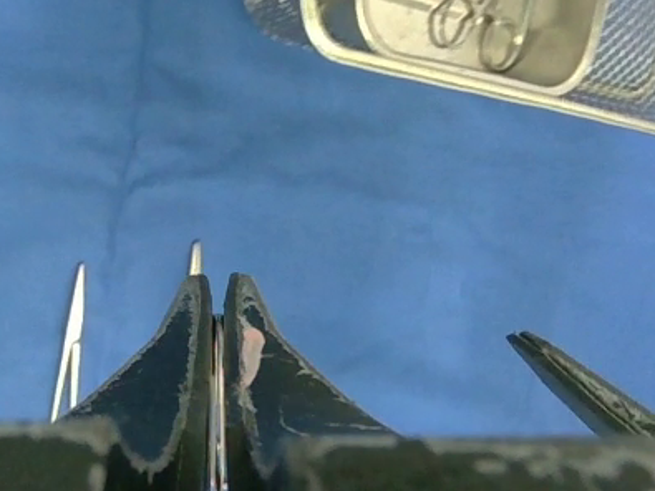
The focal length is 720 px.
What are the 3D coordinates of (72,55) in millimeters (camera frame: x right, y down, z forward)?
(-106, -79, 283)

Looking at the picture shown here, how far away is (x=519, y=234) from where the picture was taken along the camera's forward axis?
0.474 meters

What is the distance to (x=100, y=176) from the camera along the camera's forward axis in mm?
305

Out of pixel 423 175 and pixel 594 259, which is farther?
pixel 594 259

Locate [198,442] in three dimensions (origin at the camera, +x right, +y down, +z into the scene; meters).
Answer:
(-0.013, 0.020, 0.073)

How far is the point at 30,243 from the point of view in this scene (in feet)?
0.971

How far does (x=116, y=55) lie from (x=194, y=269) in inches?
4.32

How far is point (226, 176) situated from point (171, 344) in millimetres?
245

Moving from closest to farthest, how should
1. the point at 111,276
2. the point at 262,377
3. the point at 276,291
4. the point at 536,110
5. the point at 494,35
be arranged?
the point at 262,377 < the point at 111,276 < the point at 276,291 < the point at 494,35 < the point at 536,110

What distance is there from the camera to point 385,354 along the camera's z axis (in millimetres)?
438

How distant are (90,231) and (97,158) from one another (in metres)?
0.033

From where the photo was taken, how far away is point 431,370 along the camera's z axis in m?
0.464

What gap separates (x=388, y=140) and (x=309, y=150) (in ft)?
0.167

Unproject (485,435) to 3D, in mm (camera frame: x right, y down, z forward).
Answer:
(104, 128, 511)

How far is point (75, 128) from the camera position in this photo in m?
0.293

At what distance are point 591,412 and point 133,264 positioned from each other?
22.1 centimetres

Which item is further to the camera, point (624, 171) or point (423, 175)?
point (624, 171)

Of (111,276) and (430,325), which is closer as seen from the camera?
(111,276)

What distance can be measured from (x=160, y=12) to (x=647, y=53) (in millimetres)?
338

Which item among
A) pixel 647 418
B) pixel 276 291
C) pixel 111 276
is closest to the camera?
pixel 647 418

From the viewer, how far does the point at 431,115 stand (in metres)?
0.405

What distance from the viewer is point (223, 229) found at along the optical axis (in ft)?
1.145

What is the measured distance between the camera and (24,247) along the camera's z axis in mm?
295
